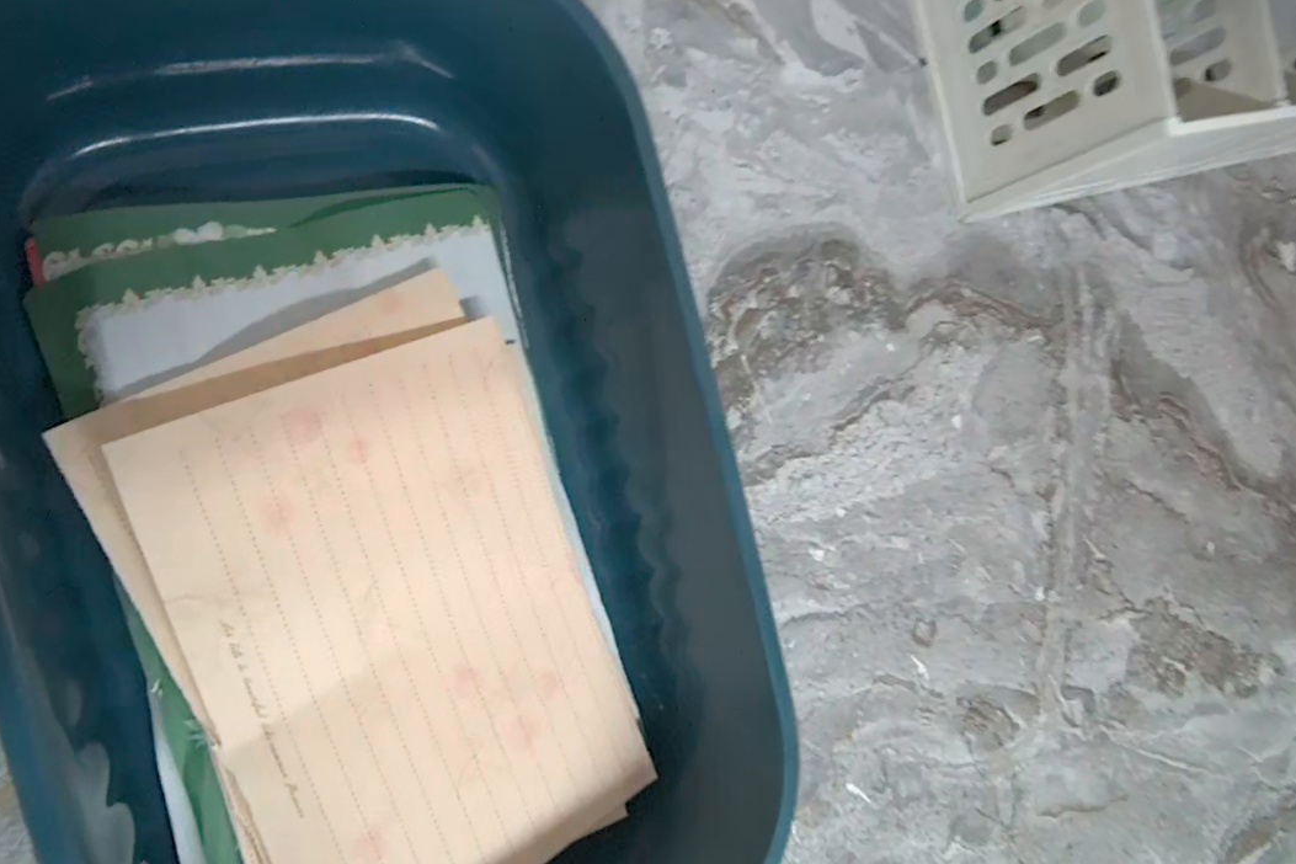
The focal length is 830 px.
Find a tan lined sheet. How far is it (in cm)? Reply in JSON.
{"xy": [342, 510], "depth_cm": 22.3}
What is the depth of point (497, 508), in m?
0.244
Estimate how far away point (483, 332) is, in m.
0.241
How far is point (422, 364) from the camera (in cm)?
23.3
